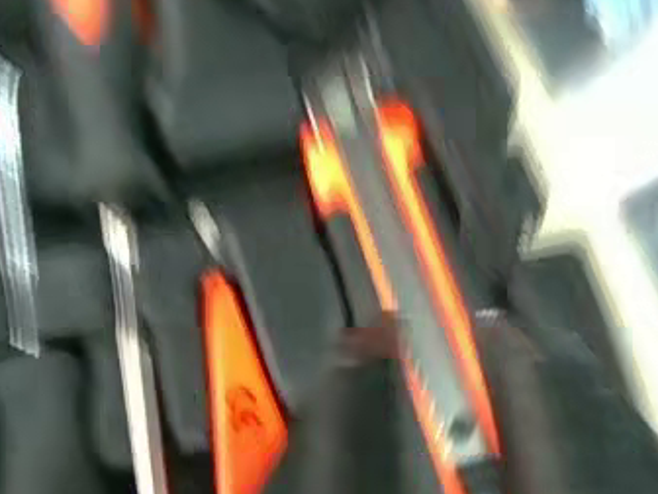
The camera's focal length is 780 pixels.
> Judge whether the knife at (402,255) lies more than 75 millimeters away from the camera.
yes
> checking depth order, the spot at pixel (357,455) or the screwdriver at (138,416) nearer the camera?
It's the spot at pixel (357,455).
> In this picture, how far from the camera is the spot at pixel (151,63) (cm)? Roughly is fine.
Estimated at 21 centimeters.
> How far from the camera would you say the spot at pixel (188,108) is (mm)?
The spot at pixel (188,108) sits about 198 millimeters away.
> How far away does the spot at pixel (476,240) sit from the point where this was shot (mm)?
177 millimeters from the camera.
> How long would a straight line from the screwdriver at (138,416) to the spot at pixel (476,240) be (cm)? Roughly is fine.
Just about 8 centimeters.
